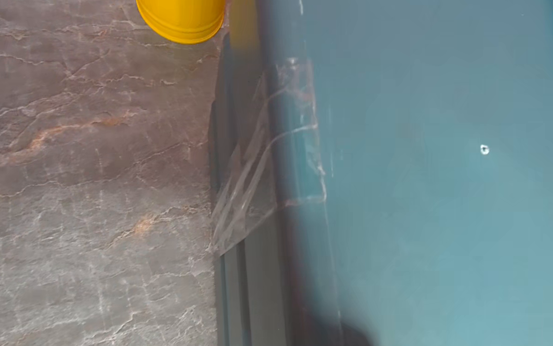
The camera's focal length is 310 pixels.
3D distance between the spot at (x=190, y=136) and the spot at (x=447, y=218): 27 cm
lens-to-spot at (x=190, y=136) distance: 33 cm
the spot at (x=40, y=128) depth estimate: 29 cm
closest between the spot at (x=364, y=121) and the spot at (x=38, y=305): the spot at (x=364, y=121)
